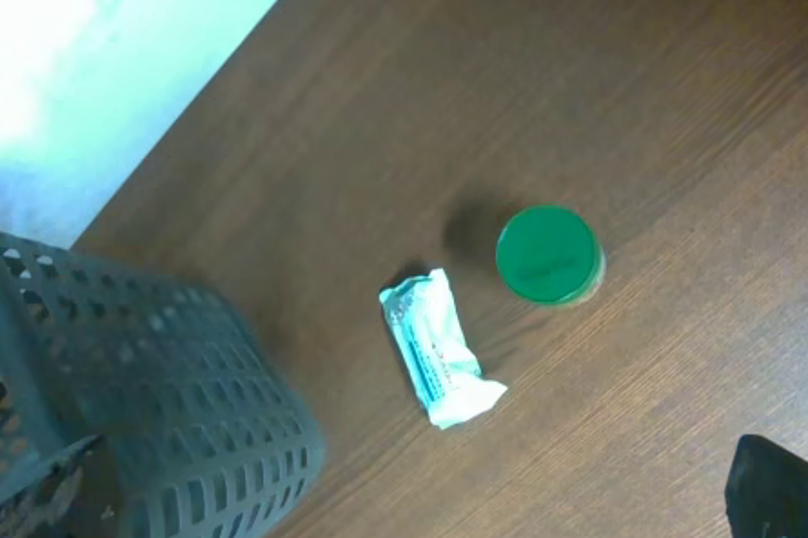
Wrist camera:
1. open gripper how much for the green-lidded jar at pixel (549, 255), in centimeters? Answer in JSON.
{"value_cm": 7.0}
